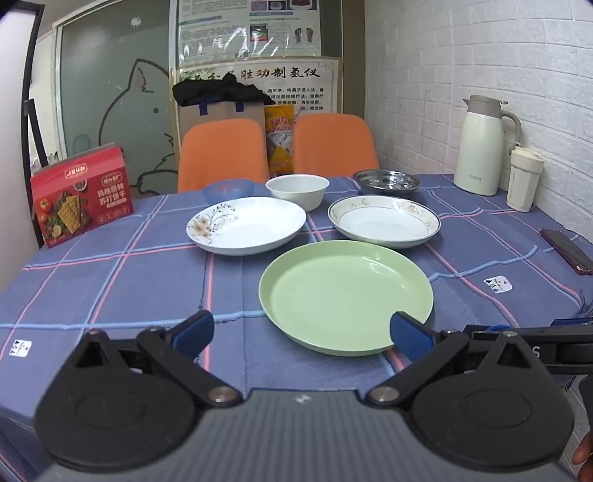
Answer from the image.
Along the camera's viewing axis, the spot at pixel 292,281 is 11.9 in out.
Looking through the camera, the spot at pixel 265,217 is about 17.5 in away.
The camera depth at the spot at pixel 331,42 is 46.8 in.
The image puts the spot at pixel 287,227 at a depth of 16.1 in.
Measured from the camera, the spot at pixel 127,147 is 50.2 in away.
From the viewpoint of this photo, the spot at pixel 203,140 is 36.9 in away.
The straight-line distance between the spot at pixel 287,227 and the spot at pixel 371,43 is 52.3 in.
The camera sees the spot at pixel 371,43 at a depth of 44.9 in.
